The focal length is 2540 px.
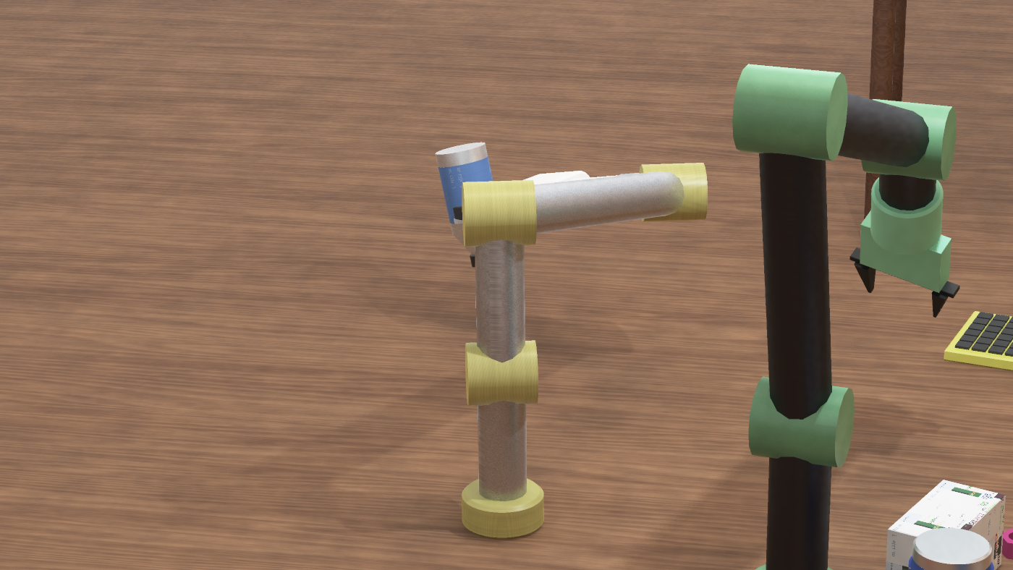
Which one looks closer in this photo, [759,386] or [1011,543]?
[759,386]

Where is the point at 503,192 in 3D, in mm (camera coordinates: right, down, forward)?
(-2, -86, 2379)

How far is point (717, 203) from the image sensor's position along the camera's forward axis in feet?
11.104

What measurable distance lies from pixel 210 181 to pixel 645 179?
1012 mm

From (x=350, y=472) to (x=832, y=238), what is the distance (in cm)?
89.6

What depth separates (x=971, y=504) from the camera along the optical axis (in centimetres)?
236.8

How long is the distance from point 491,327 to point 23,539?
508mm

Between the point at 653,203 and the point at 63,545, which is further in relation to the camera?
the point at 653,203

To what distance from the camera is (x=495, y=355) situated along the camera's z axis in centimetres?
242.1

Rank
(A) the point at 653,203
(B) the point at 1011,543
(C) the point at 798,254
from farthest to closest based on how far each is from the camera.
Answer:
1. (A) the point at 653,203
2. (B) the point at 1011,543
3. (C) the point at 798,254

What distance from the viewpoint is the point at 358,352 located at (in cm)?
291.7

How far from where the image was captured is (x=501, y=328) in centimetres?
241.2

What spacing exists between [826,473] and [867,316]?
2.545 feet

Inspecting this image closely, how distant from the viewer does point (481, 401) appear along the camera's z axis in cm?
243.4

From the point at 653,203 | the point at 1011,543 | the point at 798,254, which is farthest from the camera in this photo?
the point at 653,203

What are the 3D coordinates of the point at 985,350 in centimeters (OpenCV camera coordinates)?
(53.8, 7.4, 286.2)

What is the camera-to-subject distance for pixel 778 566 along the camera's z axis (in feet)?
7.492

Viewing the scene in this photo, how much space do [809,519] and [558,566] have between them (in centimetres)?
27.9

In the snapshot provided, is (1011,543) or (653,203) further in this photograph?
(653,203)

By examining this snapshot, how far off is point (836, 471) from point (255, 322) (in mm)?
763

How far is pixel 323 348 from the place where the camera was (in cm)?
293.0

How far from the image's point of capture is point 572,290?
3.094 m

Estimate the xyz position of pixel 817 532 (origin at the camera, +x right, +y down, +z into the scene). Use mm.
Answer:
(278, 221, 2268)
